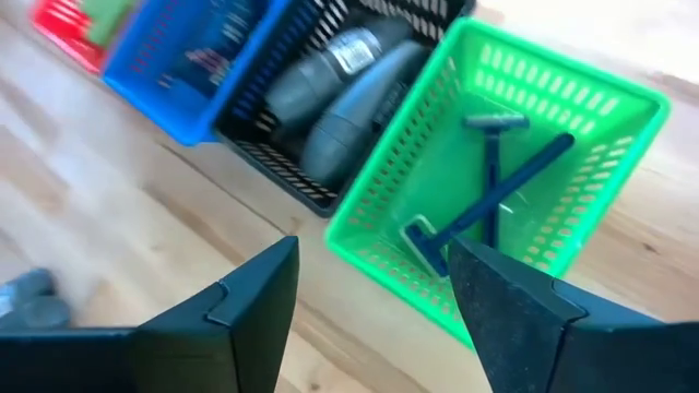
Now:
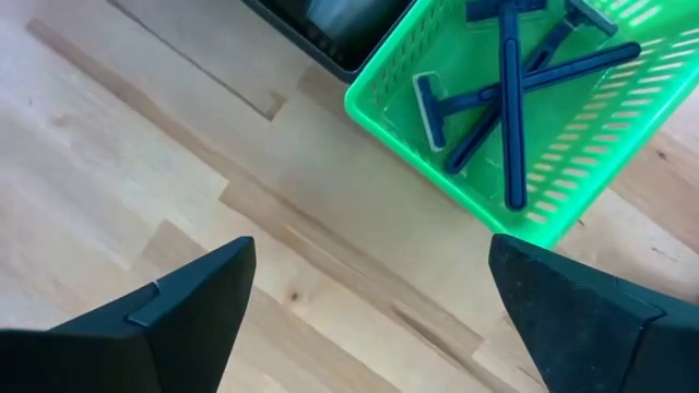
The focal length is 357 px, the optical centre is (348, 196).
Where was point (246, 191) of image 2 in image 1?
hidden
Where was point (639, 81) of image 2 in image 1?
[584, 187]
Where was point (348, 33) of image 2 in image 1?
[330, 177]
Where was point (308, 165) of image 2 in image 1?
[320, 273]
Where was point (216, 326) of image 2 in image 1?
on the gripper
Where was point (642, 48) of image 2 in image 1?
[593, 154]
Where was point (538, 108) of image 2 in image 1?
[509, 213]
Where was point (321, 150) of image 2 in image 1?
[329, 260]
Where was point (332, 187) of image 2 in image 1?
[339, 290]
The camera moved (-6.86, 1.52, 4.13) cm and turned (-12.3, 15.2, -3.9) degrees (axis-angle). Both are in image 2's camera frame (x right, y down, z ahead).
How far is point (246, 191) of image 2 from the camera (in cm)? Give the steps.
Same point in image 1: hidden, so can't triangulate
Depth: about 21.8 cm
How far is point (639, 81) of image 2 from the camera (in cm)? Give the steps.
Same point in image 1: (584, 187)
Lens distortion: small
Without the rotation = (584, 187) rotated by (12.3, -15.2, 3.9) degrees = (472, 126)
Disparity in x = 472 - 639 = -167 px
Pixels from centre = 472 - 348 = 124 px
Depth = (focal length * move right - pixels from centre * move ahead) / disparity = (357 * (-6.86) - 124 * 4.13) / (-167) = (-2449.02 - 512.12) / (-167) = -2961.14 / (-167) = 17.7 cm
